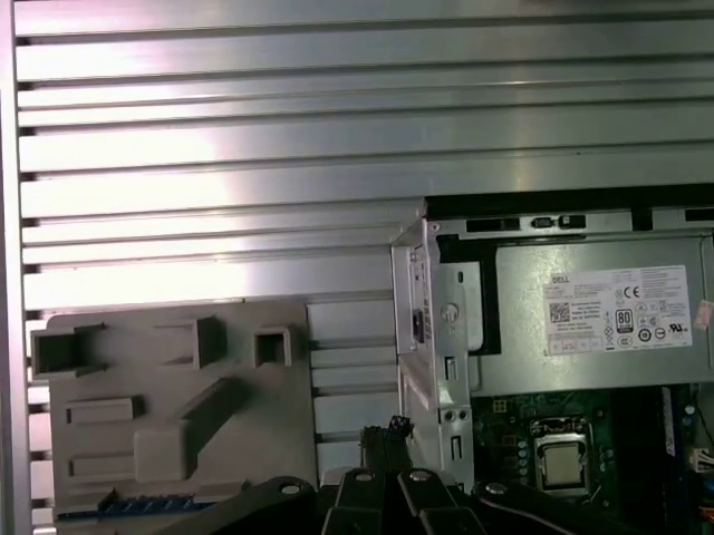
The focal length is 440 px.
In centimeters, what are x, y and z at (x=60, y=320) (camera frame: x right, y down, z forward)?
(-24.7, 3.9, 36.7)

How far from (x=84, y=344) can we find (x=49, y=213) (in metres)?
0.118

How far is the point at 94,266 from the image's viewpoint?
0.379 m

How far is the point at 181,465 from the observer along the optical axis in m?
0.231

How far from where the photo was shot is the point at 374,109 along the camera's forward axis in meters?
0.385

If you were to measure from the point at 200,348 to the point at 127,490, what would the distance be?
14.7 centimetres

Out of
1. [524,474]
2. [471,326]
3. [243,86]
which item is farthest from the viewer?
[243,86]

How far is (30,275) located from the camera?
0.376 meters

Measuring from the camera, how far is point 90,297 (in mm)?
376

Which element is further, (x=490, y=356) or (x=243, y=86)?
(x=243, y=86)

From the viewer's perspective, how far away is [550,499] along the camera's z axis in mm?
106

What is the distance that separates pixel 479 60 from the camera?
1.277ft

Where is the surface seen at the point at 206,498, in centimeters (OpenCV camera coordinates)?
(-11.9, 18.1, 35.2)

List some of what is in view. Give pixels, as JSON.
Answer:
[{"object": "tray", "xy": [167, 412]}]

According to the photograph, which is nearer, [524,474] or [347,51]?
[524,474]

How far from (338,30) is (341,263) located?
205 mm

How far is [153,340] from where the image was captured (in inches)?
14.52

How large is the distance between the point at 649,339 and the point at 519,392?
7.4cm
